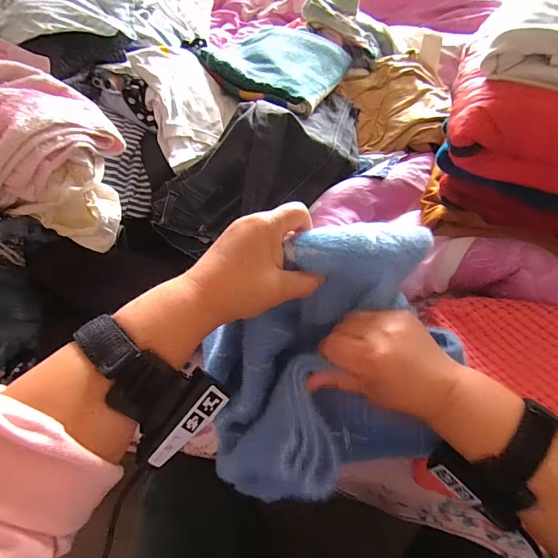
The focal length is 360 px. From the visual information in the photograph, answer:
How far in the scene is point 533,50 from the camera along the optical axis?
0.35 m

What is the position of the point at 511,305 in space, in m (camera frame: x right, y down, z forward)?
(0.294, 0.033, 0.460)

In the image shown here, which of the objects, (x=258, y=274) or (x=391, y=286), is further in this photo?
(x=391, y=286)

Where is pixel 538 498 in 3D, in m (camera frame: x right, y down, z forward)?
(0.166, 0.141, 0.234)

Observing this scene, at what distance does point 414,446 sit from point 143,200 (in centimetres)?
45.0

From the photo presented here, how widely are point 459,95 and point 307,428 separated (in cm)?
37.1

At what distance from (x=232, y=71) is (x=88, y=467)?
23.70 inches

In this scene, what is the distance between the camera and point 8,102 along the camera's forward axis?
0.41 m

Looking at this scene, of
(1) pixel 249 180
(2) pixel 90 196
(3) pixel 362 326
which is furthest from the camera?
(1) pixel 249 180

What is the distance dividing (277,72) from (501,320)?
1.673ft

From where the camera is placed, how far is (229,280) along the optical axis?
0.24 metres

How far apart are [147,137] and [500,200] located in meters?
0.48

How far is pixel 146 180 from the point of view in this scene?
52.2 cm

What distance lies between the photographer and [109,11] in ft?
1.80

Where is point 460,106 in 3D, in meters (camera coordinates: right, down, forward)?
(0.188, -0.179, 0.377)

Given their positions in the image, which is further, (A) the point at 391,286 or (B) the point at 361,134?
(B) the point at 361,134

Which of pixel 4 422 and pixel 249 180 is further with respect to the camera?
pixel 249 180

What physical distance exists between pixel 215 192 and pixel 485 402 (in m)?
0.41

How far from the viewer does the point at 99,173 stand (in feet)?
1.42

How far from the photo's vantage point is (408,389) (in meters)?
0.26

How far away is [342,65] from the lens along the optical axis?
677 mm

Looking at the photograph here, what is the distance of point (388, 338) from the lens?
26.5 centimetres

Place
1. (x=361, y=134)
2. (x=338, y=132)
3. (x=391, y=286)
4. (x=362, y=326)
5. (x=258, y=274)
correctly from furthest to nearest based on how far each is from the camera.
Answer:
1. (x=361, y=134)
2. (x=338, y=132)
3. (x=391, y=286)
4. (x=362, y=326)
5. (x=258, y=274)
